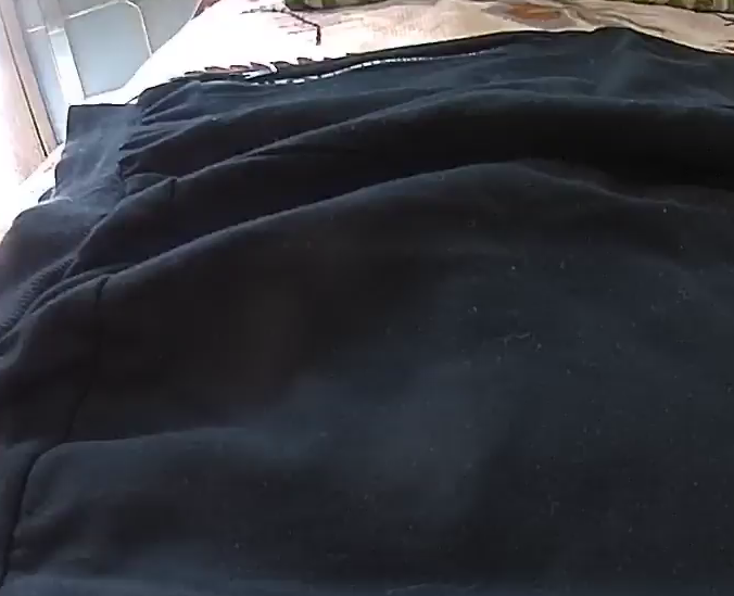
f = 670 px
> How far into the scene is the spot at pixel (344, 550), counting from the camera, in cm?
Depth: 10.7 centimetres.
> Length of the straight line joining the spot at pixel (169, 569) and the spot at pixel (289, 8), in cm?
It's about 51.5 centimetres.
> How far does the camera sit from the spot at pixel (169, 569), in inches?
Somewhere near 4.1 inches.
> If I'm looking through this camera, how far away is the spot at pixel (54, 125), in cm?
132.3 centimetres, roughly.
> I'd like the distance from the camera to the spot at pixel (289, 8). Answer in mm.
The spot at pixel (289, 8) sits about 526 millimetres away.
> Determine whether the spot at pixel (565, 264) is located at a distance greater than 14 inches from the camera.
No
